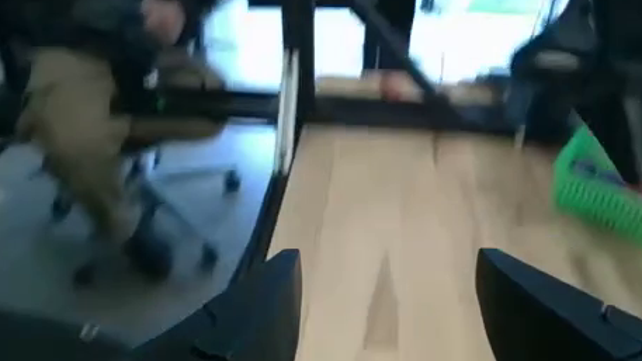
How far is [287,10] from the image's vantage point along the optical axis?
0.579m

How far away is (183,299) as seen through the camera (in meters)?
1.361

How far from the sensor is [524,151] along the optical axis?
621 mm

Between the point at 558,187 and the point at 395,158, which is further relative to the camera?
the point at 395,158

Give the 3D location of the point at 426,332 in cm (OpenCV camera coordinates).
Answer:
(9.4, 13.4, 39.5)

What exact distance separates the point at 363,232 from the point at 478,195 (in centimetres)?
15.7

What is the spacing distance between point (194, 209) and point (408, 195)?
4.132ft

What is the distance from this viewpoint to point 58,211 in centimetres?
166.9

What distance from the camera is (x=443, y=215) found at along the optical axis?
516 mm

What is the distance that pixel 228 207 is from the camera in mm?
1678

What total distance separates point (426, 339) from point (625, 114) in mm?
237

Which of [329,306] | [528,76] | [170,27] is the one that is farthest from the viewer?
[170,27]

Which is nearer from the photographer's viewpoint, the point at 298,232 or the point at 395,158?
the point at 298,232

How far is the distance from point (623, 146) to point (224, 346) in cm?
32.6

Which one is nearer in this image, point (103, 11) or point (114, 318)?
point (103, 11)

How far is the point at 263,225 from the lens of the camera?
1.662 ft

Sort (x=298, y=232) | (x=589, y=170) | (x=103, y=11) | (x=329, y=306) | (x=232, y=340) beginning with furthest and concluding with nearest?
(x=103, y=11), (x=589, y=170), (x=298, y=232), (x=329, y=306), (x=232, y=340)

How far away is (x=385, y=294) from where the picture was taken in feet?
1.410

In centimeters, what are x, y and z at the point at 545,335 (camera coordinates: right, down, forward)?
(3.7, 2.6, 7.3)

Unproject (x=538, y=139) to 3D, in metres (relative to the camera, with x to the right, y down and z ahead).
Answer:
(0.317, -0.059, 0.640)

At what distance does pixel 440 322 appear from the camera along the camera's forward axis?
40.3 cm

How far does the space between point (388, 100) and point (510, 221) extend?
0.931 feet

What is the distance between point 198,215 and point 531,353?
5.371 ft
